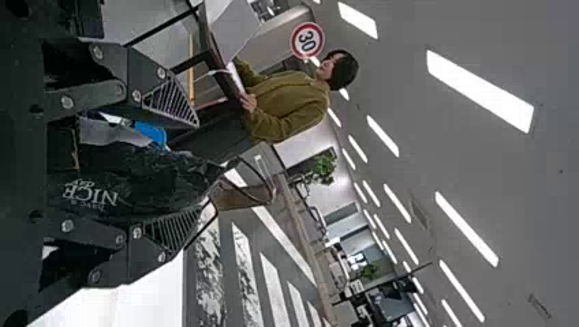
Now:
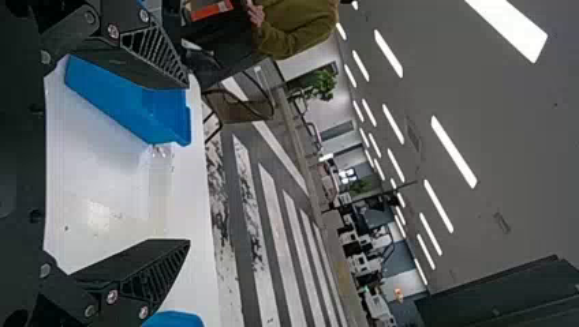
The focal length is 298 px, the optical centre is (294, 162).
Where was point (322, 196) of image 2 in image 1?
[332, 286]
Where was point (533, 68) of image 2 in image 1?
[529, 140]
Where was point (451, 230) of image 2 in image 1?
[482, 320]
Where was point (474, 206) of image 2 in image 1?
[503, 289]
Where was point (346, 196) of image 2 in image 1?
[357, 284]
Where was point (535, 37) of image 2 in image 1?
[523, 110]
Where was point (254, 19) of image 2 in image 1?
[247, 106]
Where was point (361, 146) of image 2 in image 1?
[367, 228]
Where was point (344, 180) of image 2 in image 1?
[354, 266]
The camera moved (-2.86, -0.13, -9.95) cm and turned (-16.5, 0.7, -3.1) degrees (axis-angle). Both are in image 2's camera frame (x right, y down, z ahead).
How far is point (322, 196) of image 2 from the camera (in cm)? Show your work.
In image 1: (332, 286)
Lens distortion: small
Without the rotation = (332, 286) rotated by (16.5, -0.7, 3.1) degrees = (322, 195)
Disparity in y = 195 − 196 = -1 px, too small to triangulate
Depth ≈ 780.0 cm
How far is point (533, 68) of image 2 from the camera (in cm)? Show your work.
In image 1: (529, 140)
Lens distortion: small
Without the rotation = (529, 140) rotated by (16.5, -0.7, 3.1) degrees = (540, 64)
Disparity in x = 540 − 533 = 7 px, too small to triangulate
Depth ≈ 233.2 cm
